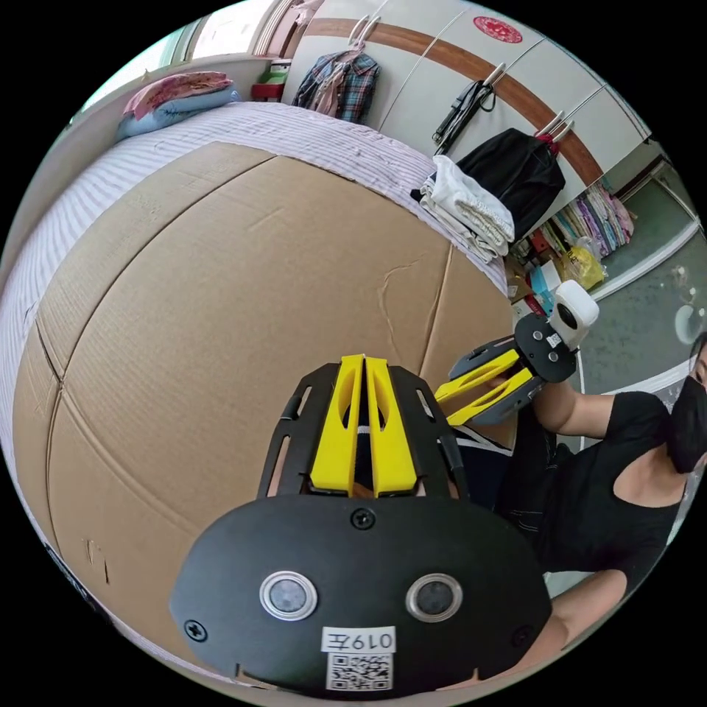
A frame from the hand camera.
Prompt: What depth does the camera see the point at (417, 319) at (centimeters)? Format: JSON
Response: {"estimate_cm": 35.3}

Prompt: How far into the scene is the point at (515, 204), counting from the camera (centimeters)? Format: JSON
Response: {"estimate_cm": 103.1}

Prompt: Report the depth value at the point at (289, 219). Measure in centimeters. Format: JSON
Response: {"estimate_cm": 32.8}

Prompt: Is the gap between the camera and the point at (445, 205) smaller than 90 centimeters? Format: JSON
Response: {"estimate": true}

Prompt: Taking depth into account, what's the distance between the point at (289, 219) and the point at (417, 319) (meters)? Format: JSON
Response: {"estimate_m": 0.305}

